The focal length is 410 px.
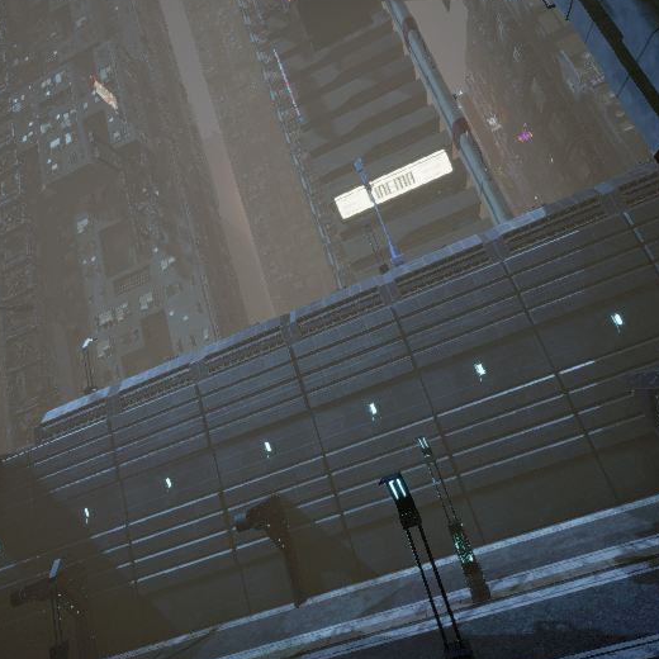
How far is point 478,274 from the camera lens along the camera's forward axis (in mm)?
20110

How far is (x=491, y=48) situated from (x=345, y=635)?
4975 centimetres

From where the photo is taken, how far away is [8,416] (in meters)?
46.0

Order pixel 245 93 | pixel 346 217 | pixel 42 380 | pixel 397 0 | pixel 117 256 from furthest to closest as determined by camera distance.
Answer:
pixel 245 93
pixel 117 256
pixel 42 380
pixel 346 217
pixel 397 0

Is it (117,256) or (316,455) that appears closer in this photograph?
(316,455)

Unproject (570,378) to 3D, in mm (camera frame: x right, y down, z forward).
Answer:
(11164, 2213, 18265)

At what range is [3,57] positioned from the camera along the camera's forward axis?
5200cm

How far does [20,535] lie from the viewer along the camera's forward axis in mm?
25865

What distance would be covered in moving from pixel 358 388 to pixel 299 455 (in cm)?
466

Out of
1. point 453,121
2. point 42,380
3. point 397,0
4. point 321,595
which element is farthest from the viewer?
point 42,380

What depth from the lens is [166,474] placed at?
77.8 feet

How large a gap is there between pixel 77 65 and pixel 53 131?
39.5ft

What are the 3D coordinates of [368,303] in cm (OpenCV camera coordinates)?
(217, -147, 2202)

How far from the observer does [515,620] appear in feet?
40.2

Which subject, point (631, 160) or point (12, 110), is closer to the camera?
point (631, 160)

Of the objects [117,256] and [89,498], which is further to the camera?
[117,256]

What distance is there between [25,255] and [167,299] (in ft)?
56.9

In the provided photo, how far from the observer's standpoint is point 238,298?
49439 mm

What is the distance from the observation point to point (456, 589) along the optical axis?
15469mm

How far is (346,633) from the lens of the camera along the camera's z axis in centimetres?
1546

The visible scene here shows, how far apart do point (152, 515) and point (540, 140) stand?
4732 centimetres

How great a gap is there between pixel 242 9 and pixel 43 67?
28242mm

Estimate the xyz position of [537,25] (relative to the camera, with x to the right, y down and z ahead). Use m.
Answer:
(18.03, -26.23, 32.52)
